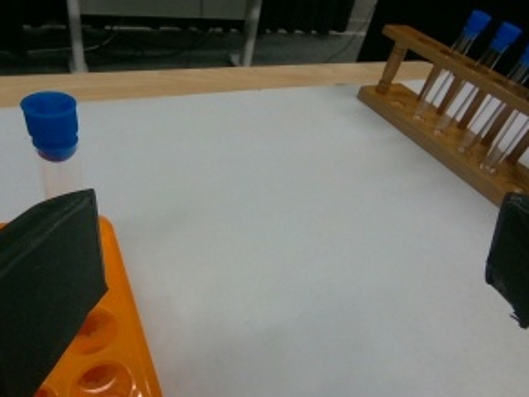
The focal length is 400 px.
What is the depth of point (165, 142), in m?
0.326
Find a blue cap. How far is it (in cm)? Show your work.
Location: (48, 106)
Edges: (48, 91), (48, 158)
Size in pixels = 158 - 91 = 67 px
Real size ≈ 2.2 cm
Depth = focal length · real size / size in pixels = 400 · 2.2 / 67 = 13.1 cm
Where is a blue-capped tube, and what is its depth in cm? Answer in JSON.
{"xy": [479, 19], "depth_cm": 34.0}
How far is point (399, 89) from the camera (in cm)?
46.5
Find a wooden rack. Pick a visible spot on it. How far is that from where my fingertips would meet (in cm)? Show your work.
Where the fingertips would meet: pixel (292, 197), depth ≈ 11.2 cm
Wooden rack: pixel (388, 96), depth ≈ 44.4 cm
Forward = object depth - fingertip depth = 44.4 - 11.2 = 33.2 cm
Right of the fingertips ≈ 13.8 cm
Down from the fingertips ≈ -10.8 cm
Total distance = √(forward² + right² + down²) = √(33.2² + 13.8² + (-10.8)²) = 37.5 cm
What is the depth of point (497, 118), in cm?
38.3
